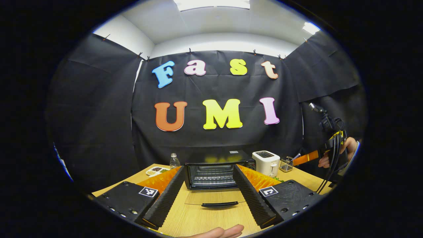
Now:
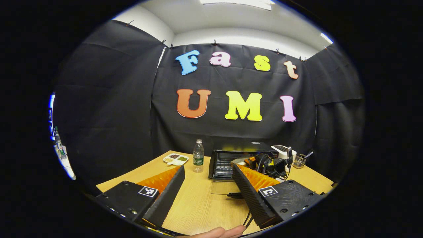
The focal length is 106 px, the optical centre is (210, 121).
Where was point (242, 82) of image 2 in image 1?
[218, 89]
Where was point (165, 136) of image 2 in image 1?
[148, 150]
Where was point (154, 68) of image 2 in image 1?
[132, 83]
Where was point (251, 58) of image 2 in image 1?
[226, 63]
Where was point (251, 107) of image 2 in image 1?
[229, 115]
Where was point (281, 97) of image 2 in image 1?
[260, 100]
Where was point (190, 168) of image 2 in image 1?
hidden
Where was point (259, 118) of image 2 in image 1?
[240, 124]
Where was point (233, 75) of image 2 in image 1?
[208, 83]
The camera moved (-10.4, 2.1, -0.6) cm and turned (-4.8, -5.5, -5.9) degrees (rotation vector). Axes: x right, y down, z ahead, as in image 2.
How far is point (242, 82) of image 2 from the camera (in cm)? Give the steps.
In image 1: (218, 89)
Lens distortion: too large to triangulate
Depth by eye ~ 93.1 cm
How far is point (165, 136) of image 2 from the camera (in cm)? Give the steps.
In image 1: (148, 150)
Lens distortion: too large to triangulate
Depth by eye ~ 94.3 cm
